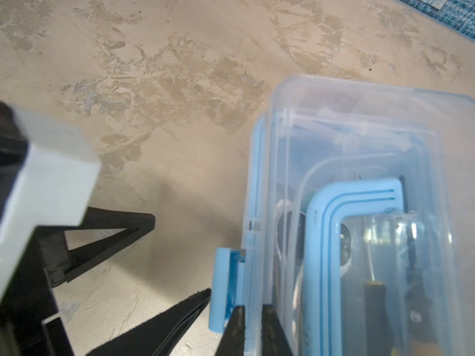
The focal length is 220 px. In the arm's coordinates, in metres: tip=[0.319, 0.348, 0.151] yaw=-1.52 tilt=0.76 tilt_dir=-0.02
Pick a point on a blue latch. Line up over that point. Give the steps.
Blue latch: at (223, 290)
Where the gripper would land: (242, 289)
Gap right in the picture ≈ -0.015 m
Gap up in the picture ≈ 0.007 m
Picture right, in the arm's axes = (cos(yaw), sin(yaw)) = (cos(-1.52), sin(-1.52)) = (0.051, -0.999)
Picture up, in the arm's axes = (-sin(yaw), cos(yaw)) = (0.999, 0.051)
Move = gap right × picture right + gap up × picture up = -0.015 × (0.051, -0.999) + 0.007 × (0.999, 0.051) = (0.006, 0.015) m
New position = tip + move = (0.319, 0.348) + (0.006, 0.015) = (0.325, 0.363) m
Distance to move = √(0.006² + 0.015²) = 0.016 m
Lined up before moving (within 0.02 m)? 0.016 < 0.02, so yes
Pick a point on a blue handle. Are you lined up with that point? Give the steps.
Blue handle: at (335, 211)
Where the gripper would land: (242, 289)
Gap right in the picture ≈ 0.045 m
Gap up in the picture ≈ 0.047 m
Picture right, in the arm's axes = (cos(yaw), sin(yaw)) = (cos(-1.52), sin(-1.52)) = (0.051, -0.999)
Picture up, in the arm's axes = (-sin(yaw), cos(yaw)) = (0.999, 0.051)
Move = gap right × picture right + gap up × picture up = 0.045 × (0.051, -0.999) + 0.047 × (0.999, 0.051) = (0.049, -0.043) m
New position = tip + move = (0.319, 0.348) + (0.049, -0.043) = (0.368, 0.305) m
Distance to move = √(0.049² + (-0.043)²) = 0.065 m
Lined up (within 0.02 m)? 0.065 ≥ 0.02, so no
